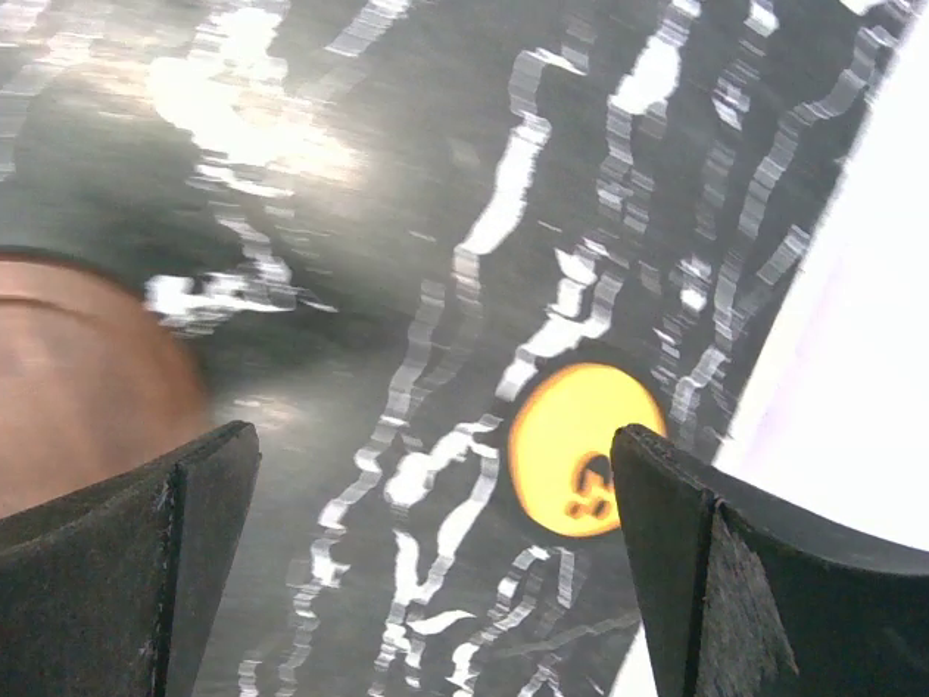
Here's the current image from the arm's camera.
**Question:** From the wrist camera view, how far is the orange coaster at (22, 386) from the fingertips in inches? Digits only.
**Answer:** 4.3

